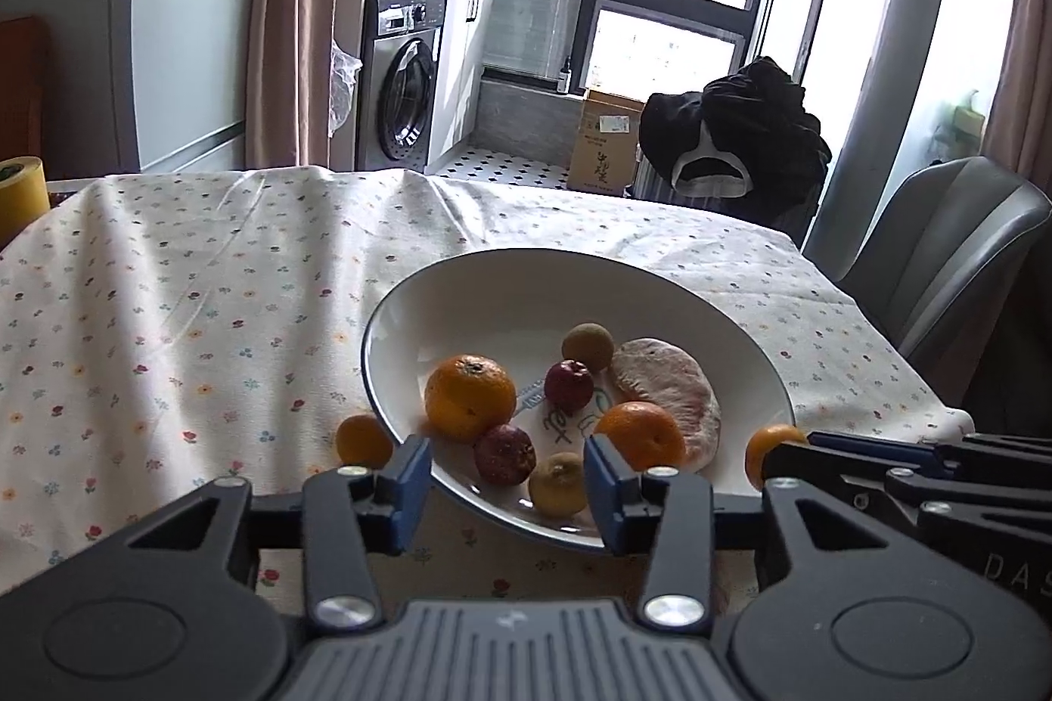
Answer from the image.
With respect to the camera, is the brown round fruit at pixel (555, 486) moved farther or closer when it's brought to the white bowl at pixel (505, 305)?

farther

Does the small orange at pixel (467, 394) stay within the width that fits between gripper fingers opened to 24 mm? (yes/no)

no

To place the brown round fruit at pixel (555, 486) at the white bowl at pixel (505, 305), would a person move it down or up in the picture?

up

